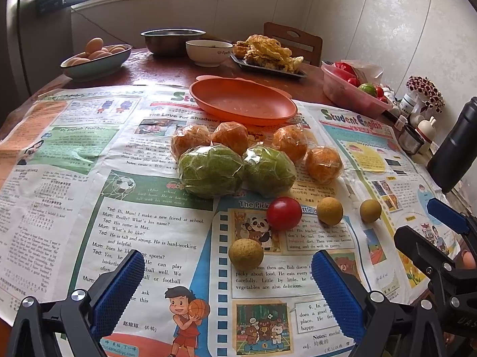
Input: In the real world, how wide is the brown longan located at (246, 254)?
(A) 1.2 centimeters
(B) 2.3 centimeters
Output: B
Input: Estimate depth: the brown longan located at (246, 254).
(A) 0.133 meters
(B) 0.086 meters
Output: A
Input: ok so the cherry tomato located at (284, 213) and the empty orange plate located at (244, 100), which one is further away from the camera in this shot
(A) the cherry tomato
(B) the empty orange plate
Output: B
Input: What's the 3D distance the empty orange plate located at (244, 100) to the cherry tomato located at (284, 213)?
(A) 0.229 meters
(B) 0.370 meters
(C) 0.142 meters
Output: A
